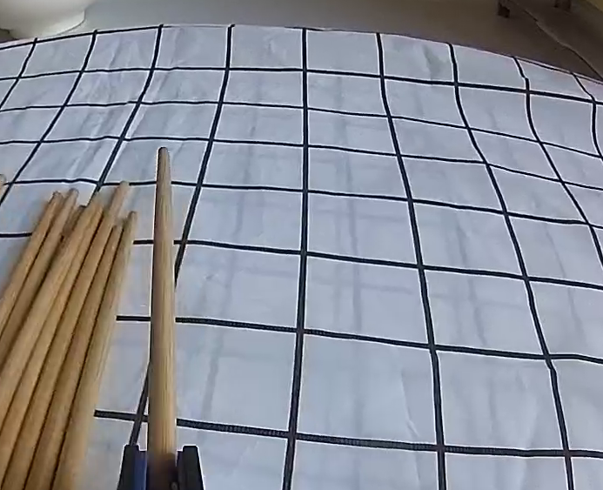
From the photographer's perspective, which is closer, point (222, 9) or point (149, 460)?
point (149, 460)

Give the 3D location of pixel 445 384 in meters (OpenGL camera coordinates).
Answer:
(0.049, -0.043, -0.168)

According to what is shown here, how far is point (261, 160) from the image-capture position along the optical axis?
25.1 cm

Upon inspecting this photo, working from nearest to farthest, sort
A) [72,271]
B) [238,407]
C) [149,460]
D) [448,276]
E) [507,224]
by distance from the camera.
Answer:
[149,460]
[238,407]
[72,271]
[448,276]
[507,224]

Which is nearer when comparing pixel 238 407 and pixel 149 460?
pixel 149 460

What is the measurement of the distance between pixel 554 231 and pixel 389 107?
117 millimetres

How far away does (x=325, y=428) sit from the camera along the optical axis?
0.502 feet

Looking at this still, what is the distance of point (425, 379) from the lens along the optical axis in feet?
0.555

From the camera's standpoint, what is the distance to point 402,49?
317 mm

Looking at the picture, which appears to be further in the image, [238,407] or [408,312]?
[408,312]

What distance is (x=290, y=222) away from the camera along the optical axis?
0.220 m

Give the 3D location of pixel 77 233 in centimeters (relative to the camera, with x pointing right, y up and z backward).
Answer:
(-8.7, 0.6, -19.6)

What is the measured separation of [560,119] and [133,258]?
268 mm

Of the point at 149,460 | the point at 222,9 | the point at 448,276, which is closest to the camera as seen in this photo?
the point at 149,460

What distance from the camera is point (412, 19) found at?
17.17 inches

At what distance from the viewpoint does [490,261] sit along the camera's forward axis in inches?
8.41

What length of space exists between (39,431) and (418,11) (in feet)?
1.507

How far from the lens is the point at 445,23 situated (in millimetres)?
438

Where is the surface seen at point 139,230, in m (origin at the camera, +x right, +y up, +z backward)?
(-0.065, 0.007, -0.210)

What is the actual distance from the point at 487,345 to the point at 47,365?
15.1 centimetres

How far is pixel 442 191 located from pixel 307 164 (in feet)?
0.211

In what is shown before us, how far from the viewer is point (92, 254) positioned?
0.191 meters

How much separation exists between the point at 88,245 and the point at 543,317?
0.589 feet
